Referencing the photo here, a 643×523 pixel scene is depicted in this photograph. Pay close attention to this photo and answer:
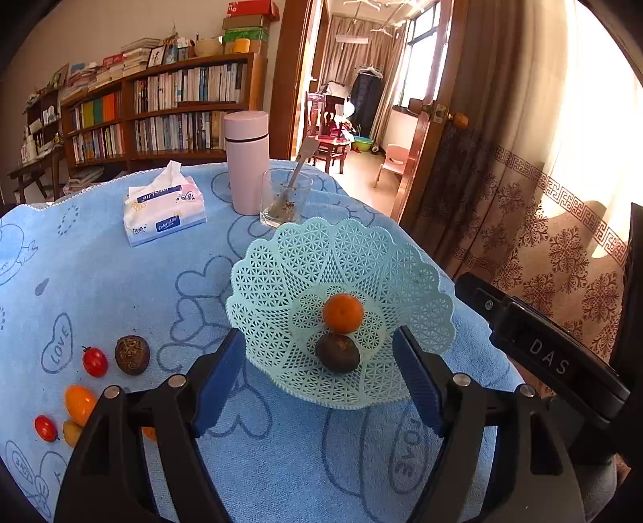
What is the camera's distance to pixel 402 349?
0.100 m

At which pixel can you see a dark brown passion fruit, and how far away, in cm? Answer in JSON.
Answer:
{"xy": [338, 352], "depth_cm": 19.7}

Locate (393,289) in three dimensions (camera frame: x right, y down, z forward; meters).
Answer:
(0.087, 0.027, 0.280)

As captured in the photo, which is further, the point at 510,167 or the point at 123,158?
the point at 123,158

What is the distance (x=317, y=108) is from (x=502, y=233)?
8.201 ft

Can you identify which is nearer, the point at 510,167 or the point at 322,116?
the point at 510,167

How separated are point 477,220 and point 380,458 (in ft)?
2.734

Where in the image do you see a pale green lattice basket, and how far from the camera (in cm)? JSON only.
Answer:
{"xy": [281, 274], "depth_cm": 26.9}

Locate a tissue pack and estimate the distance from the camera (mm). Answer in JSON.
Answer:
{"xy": [163, 207], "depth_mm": 290}

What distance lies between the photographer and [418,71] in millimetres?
2786

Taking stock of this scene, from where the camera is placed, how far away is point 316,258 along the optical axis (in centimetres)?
29.5

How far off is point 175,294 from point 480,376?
0.347m

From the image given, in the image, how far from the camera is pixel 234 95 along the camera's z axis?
0.947m

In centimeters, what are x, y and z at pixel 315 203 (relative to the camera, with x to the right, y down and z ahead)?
(-0.6, -10.6, 41.7)

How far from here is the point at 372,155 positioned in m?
3.792

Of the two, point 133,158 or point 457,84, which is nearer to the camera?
point 457,84

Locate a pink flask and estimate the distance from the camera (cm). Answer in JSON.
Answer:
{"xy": [246, 161], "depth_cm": 31.4}

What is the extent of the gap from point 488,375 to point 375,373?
13.4 centimetres

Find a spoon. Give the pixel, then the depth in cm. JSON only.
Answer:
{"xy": [285, 199], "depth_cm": 32.8}

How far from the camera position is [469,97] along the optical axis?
2.177ft

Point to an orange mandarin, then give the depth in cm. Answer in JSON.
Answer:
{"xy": [343, 313], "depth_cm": 22.8}

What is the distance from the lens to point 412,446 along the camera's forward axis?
16.3cm

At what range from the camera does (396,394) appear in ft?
0.536
